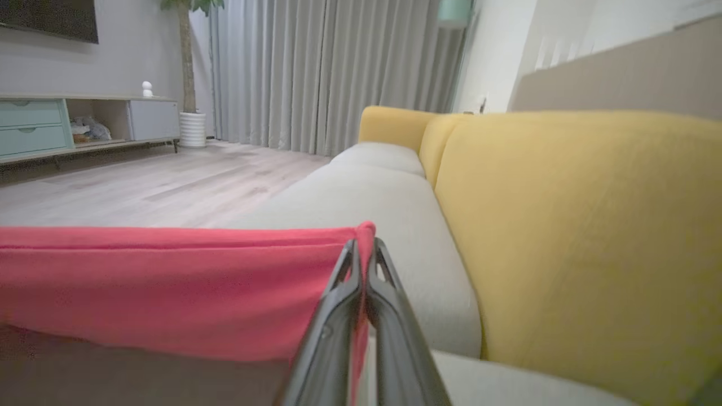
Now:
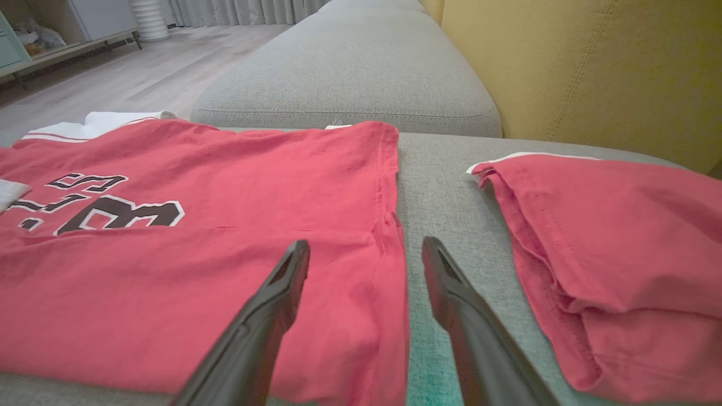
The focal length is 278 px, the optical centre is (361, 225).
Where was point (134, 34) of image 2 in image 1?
[174, 140]
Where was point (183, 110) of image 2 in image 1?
[192, 219]
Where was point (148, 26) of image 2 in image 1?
[189, 136]
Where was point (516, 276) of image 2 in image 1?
out of view
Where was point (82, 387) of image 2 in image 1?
out of view
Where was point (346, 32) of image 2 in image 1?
[350, 198]
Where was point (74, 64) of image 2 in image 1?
[111, 154]
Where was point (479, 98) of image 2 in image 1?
[459, 295]
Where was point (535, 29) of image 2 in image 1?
[508, 247]
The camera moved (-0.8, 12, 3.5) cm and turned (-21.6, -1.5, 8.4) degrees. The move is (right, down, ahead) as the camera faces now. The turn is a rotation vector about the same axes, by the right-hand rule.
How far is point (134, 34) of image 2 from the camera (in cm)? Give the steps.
Same point in image 1: (174, 140)
Lens distortion: too large to triangulate
Depth by eye ≈ 225.2 cm
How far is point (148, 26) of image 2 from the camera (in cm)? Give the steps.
Same point in image 1: (189, 136)
Lens distortion: too large to triangulate
Depth by eye ≈ 239.7 cm
